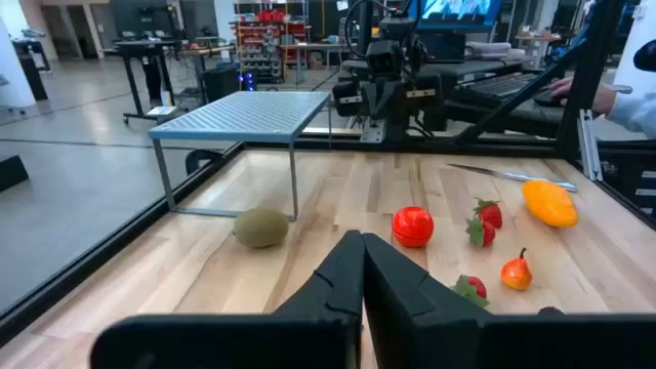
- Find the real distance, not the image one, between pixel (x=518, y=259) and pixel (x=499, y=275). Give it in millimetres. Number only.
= 25
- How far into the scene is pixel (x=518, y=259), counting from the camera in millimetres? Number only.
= 324
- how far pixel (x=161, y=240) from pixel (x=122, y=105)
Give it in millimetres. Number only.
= 4397
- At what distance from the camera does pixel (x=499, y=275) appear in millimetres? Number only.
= 336
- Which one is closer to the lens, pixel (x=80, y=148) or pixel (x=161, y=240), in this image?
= pixel (x=161, y=240)
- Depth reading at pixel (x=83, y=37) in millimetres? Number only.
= 4602
